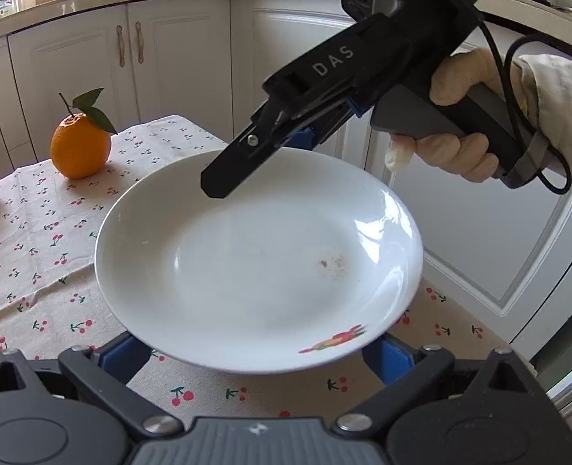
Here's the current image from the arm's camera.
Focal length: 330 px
- estimated depth of the spot at pixel x=464, y=169: 18 cm
- the spot at pixel x=57, y=251 depth value: 25 cm
- nearest pick (the spot at pixel x=135, y=146, the spot at pixel x=133, y=21): The spot at pixel x=135, y=146
- the spot at pixel x=163, y=380 distance from lens: 18 cm
- extra camera distance the spot at pixel x=165, y=59 compared to the spot at pixel x=126, y=404: 89 cm
- the spot at pixel x=464, y=169 to the spot at pixel x=133, y=21 dist: 105 cm
- the spot at pixel x=57, y=251 to the spot at pixel x=165, y=59 dist: 94 cm
